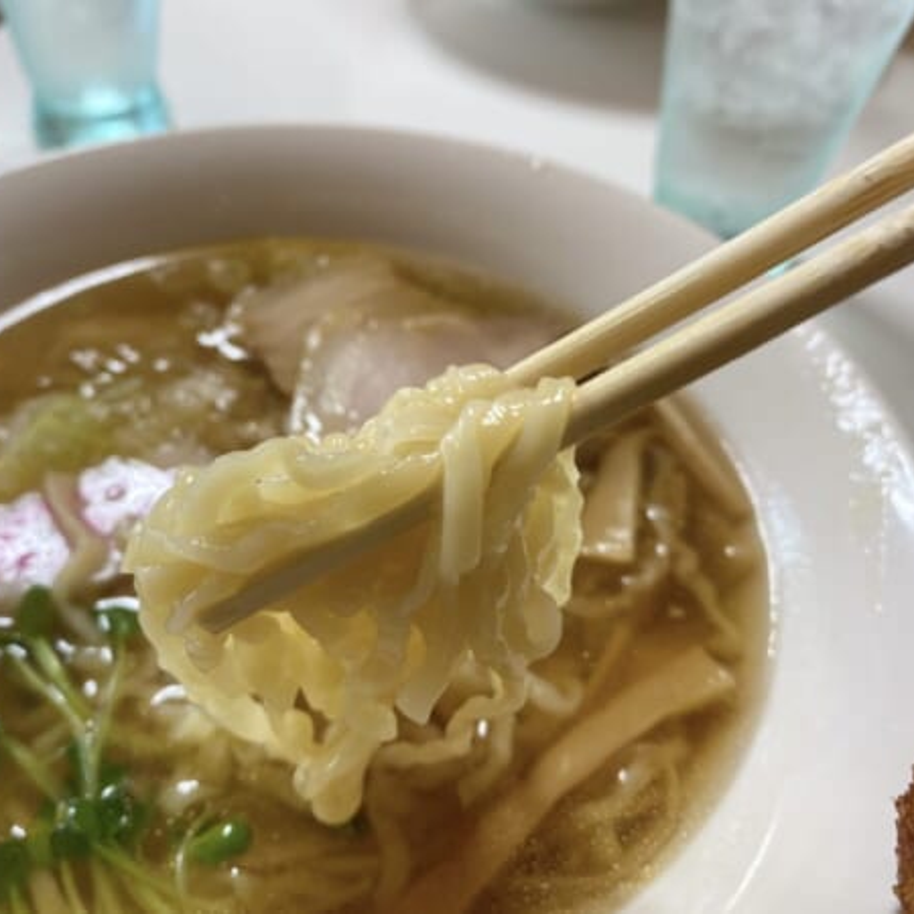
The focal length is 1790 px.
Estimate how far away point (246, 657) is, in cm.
27.4
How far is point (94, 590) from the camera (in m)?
0.32
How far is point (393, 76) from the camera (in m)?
0.45
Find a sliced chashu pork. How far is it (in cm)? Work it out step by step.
Position in the image: (370, 340)
Opposite edges: (248, 344), (561, 328)
Apparent span = √((561 - 248)² + (344 - 328)²) = 313 px
Actual span ≈ 6.4 cm
Distance from the camera = focal length × actual span / apparent span = 1790 × 6.4 / 313 = 36.6 cm
